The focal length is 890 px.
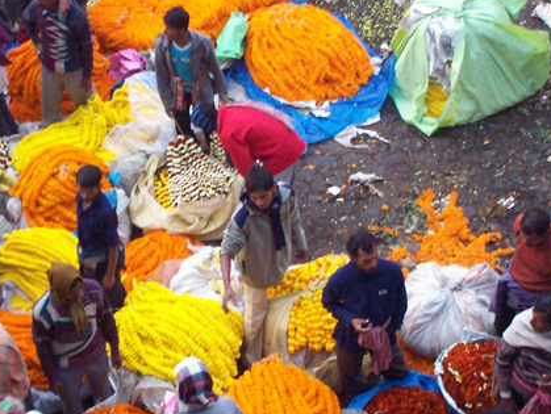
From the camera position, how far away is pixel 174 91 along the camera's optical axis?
677cm

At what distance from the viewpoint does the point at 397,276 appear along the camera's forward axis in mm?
4938

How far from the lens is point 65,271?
14.9 ft

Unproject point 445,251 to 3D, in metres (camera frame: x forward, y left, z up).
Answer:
(6.41, -1.20, -0.32)

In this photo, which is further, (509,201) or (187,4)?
(187,4)

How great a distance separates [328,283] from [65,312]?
145 centimetres

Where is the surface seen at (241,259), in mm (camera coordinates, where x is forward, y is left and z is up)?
(5277, 204, -311)

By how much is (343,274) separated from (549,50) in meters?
3.55

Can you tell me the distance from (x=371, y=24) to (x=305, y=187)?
214 cm

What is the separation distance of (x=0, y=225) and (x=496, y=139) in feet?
13.0

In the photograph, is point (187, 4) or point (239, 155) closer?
point (239, 155)

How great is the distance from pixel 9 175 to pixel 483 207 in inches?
143

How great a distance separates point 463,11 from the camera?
24.3 ft

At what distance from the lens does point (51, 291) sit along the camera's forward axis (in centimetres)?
468

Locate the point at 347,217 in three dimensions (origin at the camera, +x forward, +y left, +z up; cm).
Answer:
(683, -55, -8)

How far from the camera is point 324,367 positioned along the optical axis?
5.45 metres

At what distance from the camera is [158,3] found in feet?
26.7

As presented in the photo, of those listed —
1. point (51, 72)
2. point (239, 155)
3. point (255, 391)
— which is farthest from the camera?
point (51, 72)

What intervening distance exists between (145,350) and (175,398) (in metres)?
1.24

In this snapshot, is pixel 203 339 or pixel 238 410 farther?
pixel 203 339

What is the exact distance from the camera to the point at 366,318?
5.02 meters

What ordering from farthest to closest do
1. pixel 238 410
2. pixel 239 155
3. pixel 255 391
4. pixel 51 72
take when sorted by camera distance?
1. pixel 51 72
2. pixel 239 155
3. pixel 255 391
4. pixel 238 410

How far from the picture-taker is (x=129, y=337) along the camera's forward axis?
5.44m
